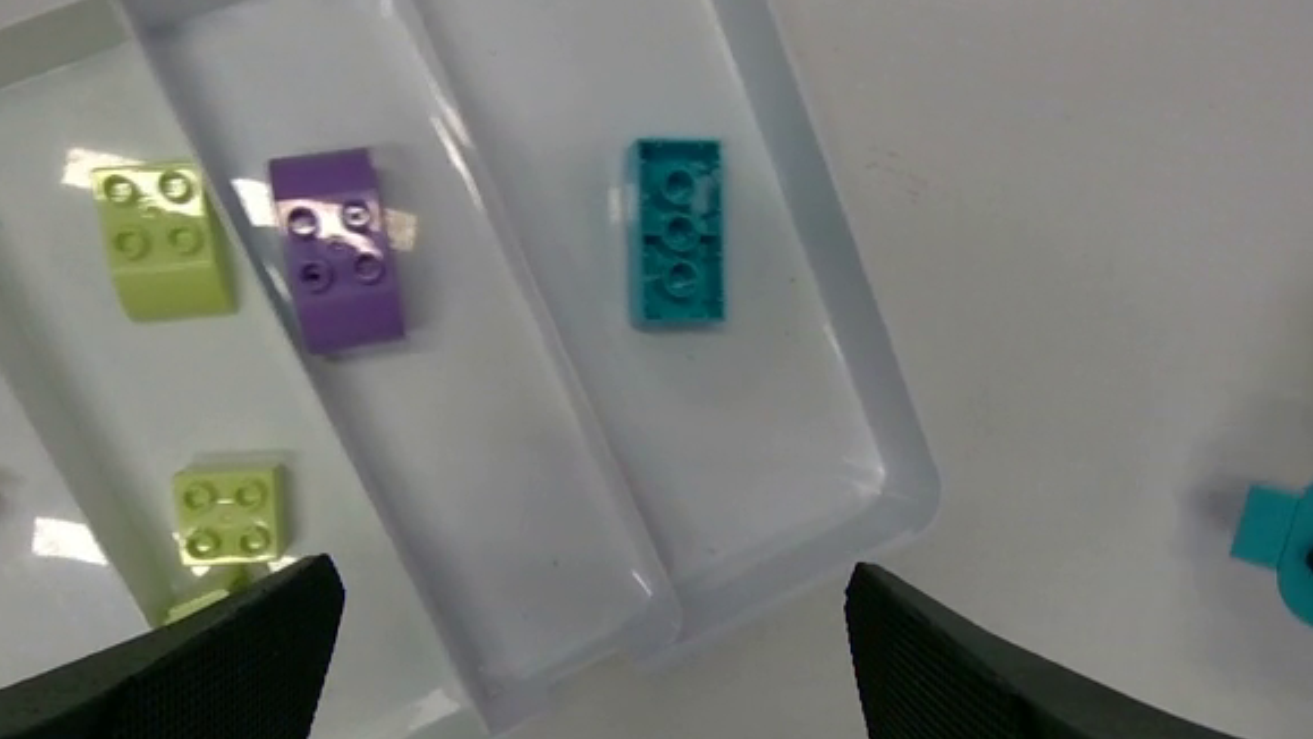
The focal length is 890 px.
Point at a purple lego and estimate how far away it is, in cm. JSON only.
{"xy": [327, 200], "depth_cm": 27.0}
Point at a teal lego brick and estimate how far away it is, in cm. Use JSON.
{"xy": [676, 177], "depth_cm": 31.5}
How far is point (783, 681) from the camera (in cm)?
37.3
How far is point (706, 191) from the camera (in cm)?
31.7
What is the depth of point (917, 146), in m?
0.353
